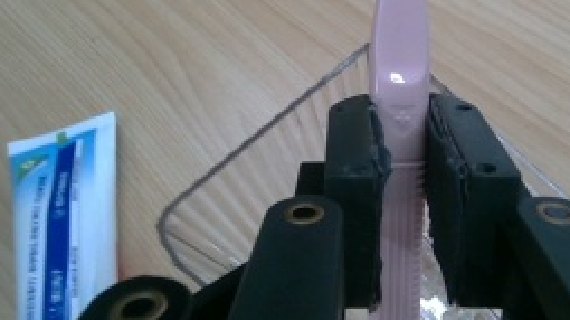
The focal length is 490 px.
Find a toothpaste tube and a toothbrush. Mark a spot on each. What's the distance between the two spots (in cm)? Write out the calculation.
Toothpaste tube: pixel (63, 168), depth ~ 24.9 cm
Toothbrush: pixel (399, 36), depth ~ 9.4 cm
Offset in the image plane ~ 16.6 cm
Depth offset = 24.9 - 9.4 = 15.5 cm
Total distance = sqrt(offset in the image plane**2 + depth offset**2) = sqrt(16.6**2 + 15.5**2) = 22.7 cm
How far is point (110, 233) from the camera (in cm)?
23.1
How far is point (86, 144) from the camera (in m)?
0.258
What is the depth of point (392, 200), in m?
0.099
